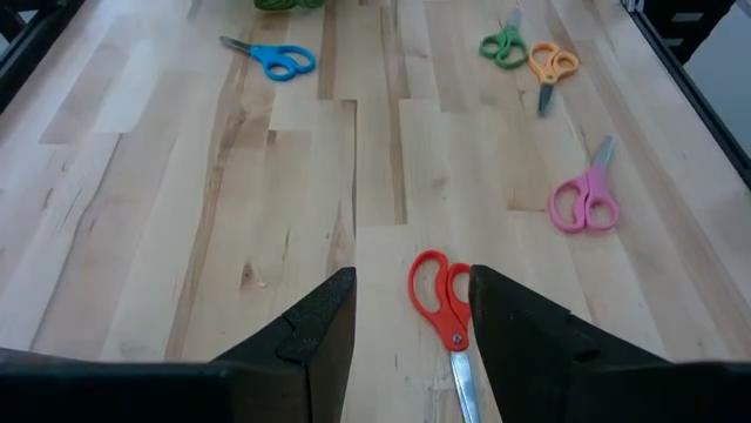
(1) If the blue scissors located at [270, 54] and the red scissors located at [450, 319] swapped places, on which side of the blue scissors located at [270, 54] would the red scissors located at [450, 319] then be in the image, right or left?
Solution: left
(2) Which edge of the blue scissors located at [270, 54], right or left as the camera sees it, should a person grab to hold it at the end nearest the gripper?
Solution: right
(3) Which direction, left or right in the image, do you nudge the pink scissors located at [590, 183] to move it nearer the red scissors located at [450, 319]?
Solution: left
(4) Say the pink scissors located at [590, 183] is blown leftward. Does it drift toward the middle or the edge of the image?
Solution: the middle
